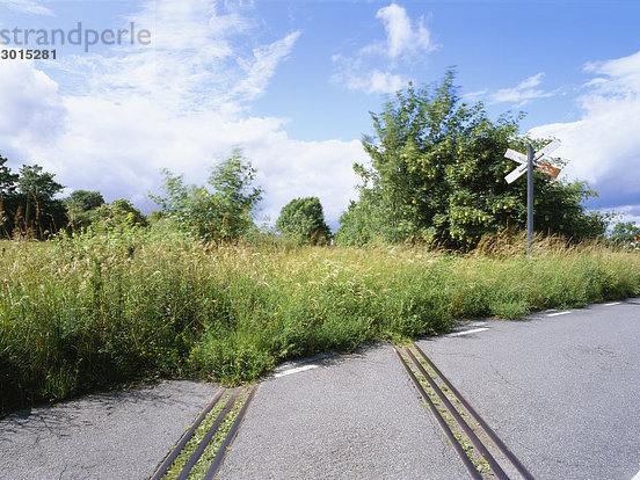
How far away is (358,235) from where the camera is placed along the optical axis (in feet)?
73.1

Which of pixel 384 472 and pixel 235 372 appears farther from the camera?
pixel 235 372

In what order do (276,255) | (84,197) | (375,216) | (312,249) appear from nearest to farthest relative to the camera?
(276,255)
(312,249)
(375,216)
(84,197)

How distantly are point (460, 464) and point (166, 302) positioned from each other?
373 cm

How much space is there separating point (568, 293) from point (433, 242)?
6.85 metres

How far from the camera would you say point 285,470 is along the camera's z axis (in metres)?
2.24

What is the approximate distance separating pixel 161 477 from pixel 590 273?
37.6 feet

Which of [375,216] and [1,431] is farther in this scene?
[375,216]

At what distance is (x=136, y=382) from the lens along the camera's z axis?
3.65m

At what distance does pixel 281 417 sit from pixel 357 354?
184 cm

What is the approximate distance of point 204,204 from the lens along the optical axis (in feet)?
32.6

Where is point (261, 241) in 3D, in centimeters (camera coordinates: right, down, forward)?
(-127, 4, 721)

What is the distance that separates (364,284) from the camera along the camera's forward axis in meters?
5.73

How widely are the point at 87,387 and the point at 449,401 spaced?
12.0ft

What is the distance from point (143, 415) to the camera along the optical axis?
3.00 meters

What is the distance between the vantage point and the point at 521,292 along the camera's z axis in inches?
294

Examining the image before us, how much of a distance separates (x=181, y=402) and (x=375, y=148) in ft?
52.3

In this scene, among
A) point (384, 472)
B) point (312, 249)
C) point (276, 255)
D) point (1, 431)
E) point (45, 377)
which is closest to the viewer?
point (384, 472)

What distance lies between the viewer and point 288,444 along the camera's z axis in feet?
8.28

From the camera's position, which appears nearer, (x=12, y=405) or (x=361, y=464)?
(x=361, y=464)

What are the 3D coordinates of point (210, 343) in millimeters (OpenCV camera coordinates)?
(-1292, 1228, 3931)

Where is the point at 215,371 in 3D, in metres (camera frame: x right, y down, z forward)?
(-1.19, 1.49, 3.77)

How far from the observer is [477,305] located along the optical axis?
6.93 m
